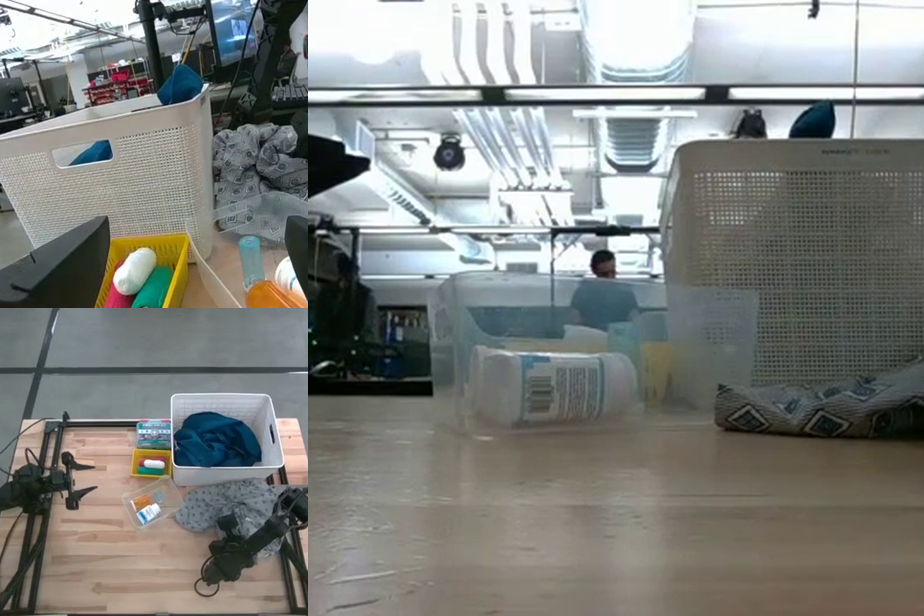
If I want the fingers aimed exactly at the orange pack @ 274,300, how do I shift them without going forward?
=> right by 8.0 cm, then down by 14.3 cm
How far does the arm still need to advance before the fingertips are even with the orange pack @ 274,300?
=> approximately 12.2 cm
